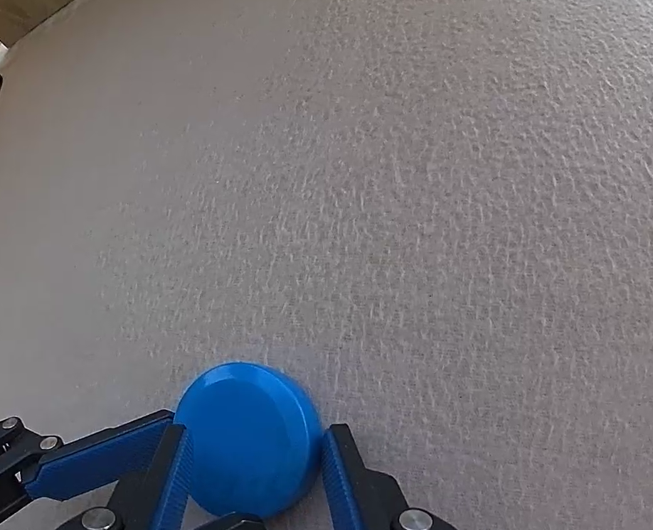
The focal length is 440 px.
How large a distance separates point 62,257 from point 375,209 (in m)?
0.163

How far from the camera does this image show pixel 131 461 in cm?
12.3

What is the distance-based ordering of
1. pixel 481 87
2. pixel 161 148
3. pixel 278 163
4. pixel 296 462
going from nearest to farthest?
pixel 296 462, pixel 481 87, pixel 278 163, pixel 161 148

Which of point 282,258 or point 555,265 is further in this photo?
point 282,258

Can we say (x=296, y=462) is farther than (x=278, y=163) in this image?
No

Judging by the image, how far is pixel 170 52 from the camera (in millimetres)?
219

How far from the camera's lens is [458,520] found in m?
0.100

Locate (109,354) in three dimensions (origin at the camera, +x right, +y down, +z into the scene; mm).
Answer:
(-90, 36, 164)

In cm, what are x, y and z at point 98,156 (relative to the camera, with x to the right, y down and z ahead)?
(-12.2, -6.4, 21.3)

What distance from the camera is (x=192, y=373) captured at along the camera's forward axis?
14.5cm

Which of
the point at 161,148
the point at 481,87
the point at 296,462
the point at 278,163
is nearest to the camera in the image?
the point at 296,462

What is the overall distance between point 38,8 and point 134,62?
11.47 inches

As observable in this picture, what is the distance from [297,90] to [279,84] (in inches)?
0.43

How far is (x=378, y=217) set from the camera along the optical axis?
0.138 m

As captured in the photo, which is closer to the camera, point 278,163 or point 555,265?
point 555,265

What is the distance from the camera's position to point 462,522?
0.099 meters

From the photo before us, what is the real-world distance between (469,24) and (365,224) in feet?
0.317

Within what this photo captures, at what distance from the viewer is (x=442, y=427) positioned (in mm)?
110

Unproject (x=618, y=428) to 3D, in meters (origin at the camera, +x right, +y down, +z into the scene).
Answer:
(0.080, 0.039, 0.092)

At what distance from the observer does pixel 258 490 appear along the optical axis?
0.109 m

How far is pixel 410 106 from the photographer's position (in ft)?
0.482

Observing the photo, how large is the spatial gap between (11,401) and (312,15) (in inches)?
9.96
